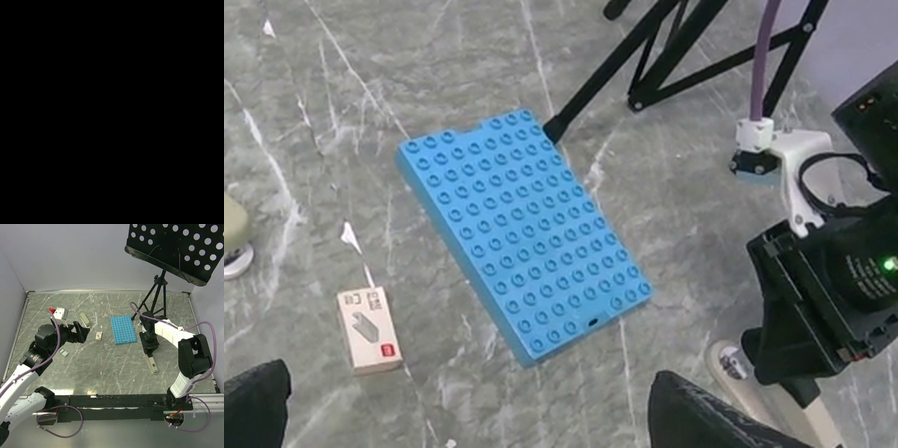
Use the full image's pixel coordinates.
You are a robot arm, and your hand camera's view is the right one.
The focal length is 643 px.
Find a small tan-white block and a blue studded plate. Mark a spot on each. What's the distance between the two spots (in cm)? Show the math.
Small tan-white block: pixel (367, 331), depth ~ 40.8 cm
Blue studded plate: pixel (527, 236), depth ~ 48.0 cm
Difference across the image ~ 12.6 cm
Depth difference = 48.0 - 40.8 = 7.2 cm
Straight-line distance = sqrt(difference across the image**2 + depth difference**2) = sqrt(12.6**2 + 7.2**2) = 14.5 cm
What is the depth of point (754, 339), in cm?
47.8
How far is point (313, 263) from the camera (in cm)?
43.3
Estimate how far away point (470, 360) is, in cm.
44.2
